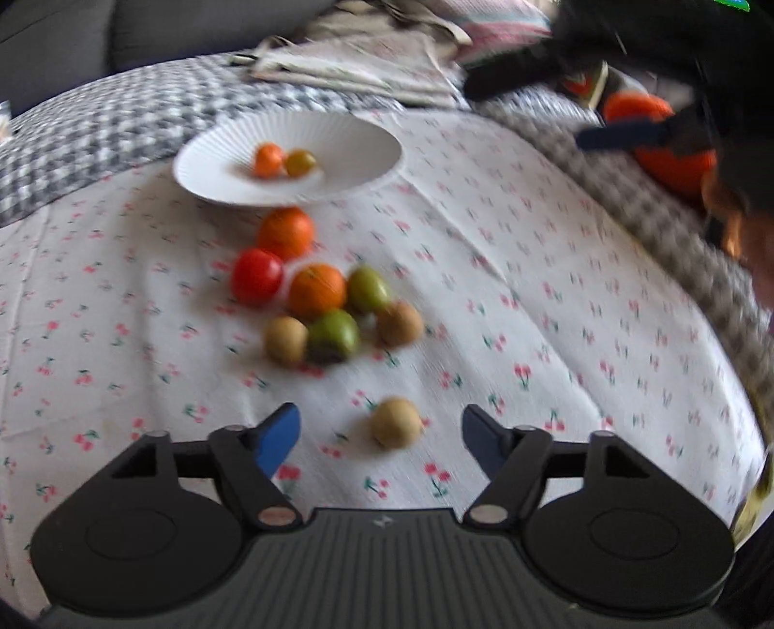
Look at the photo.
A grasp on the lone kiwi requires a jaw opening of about 2.7 cm.
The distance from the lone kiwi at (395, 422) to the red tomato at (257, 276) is 12.5 cm.
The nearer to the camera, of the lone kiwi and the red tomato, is the lone kiwi.
